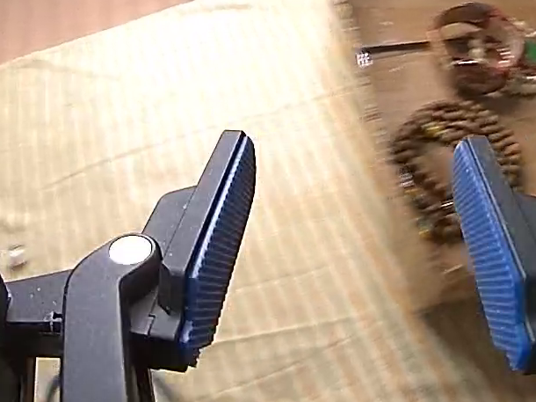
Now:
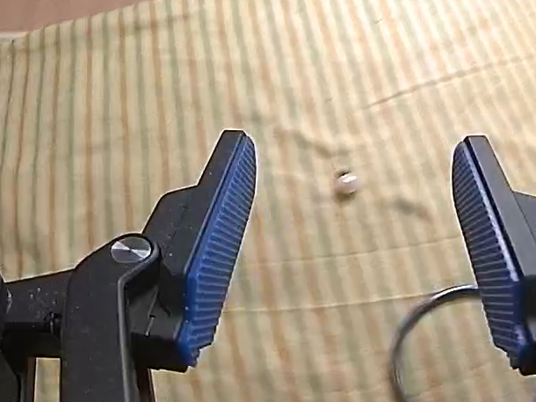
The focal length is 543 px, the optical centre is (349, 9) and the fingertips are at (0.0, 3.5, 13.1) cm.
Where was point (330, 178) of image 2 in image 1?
[6, 251]
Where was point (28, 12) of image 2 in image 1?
out of view
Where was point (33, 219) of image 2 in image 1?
out of view
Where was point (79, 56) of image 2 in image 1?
out of view
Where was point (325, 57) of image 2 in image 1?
[22, 143]
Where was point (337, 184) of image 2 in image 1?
[10, 256]
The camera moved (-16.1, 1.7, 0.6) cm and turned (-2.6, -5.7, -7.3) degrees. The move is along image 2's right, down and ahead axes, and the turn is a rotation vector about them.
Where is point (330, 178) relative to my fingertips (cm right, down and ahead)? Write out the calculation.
Match in image 1: (6, 251)
Lens distortion: too large to triangulate
Estimated depth ≈ 23.9 cm
Right of the camera ≈ -0.9 cm
Down from the camera ≈ 7.7 cm
Offset = (right, down, depth) − fingertips = (-0.9, 7.7, 23.9) − (0.0, 3.5, 13.1) = (-0.9, 4.2, 10.8) cm
If I closed now, would that point be between the fingertips? no
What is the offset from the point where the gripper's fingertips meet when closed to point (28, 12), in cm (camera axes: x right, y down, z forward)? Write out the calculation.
Match in image 1: out of view, so can't triangulate
Estimated depth ≈ 27.9 cm
Right of the camera ≈ -18.9 cm
Down from the camera ≈ 0.2 cm
Offset = (right, down, depth) − fingertips = (-18.9, 0.2, 27.9) − (0.0, 3.5, 13.1) = (-18.9, -3.3, 14.8) cm
If I closed now, would that point be between the fingertips? no
